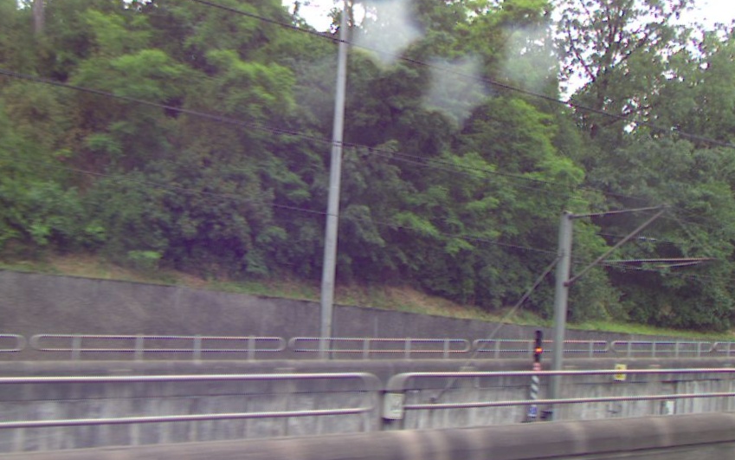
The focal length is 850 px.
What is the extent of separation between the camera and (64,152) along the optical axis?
25785mm

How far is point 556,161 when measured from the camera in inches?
1426

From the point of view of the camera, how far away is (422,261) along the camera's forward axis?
106ft

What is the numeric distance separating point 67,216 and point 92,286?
8.82 feet

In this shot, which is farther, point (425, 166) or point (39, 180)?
point (425, 166)

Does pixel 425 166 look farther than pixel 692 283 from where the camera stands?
No

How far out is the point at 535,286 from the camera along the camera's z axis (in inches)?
1447

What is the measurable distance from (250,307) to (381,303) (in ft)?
18.0

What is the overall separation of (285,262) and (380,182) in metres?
5.53

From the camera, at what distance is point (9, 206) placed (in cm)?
2241

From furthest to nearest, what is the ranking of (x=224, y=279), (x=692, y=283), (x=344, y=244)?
1. (x=692, y=283)
2. (x=344, y=244)
3. (x=224, y=279)

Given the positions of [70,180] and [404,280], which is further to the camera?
[404,280]

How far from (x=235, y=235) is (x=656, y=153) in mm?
26875

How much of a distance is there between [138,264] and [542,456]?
20.0 metres

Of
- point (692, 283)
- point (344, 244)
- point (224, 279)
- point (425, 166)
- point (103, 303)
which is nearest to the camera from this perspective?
point (103, 303)

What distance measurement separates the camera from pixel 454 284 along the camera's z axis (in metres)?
33.6

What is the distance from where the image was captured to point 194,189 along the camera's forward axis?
26.0 meters

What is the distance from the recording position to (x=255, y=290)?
25.6 metres

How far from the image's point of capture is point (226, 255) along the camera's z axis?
1065 inches

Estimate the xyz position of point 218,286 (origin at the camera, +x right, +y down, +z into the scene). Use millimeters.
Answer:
(-4398, 1583, 24809)

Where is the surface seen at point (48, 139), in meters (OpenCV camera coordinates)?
(-9.77, -2.70, 25.46)

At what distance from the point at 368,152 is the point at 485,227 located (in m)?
5.79

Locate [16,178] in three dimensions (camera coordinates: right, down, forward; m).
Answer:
(-9.91, -1.44, 23.31)
